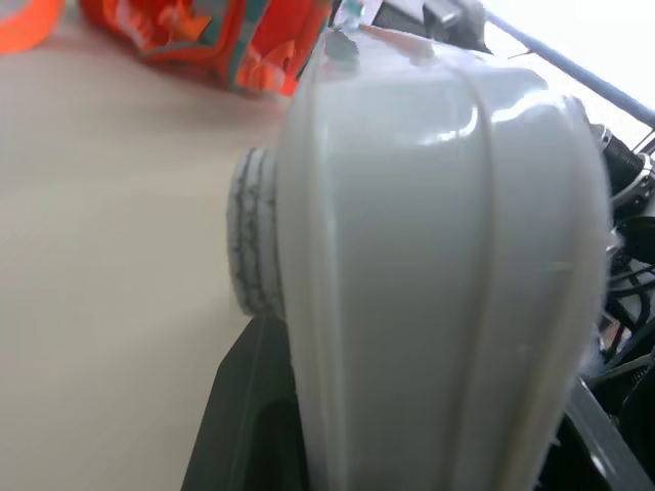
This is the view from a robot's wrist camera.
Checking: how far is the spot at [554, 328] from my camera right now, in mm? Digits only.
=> 57
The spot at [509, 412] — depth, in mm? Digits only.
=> 63
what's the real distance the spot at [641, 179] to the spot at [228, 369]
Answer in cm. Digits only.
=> 37.1
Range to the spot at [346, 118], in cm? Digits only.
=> 5.6
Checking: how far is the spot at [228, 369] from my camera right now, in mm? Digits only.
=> 64
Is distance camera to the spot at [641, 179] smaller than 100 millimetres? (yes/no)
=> no
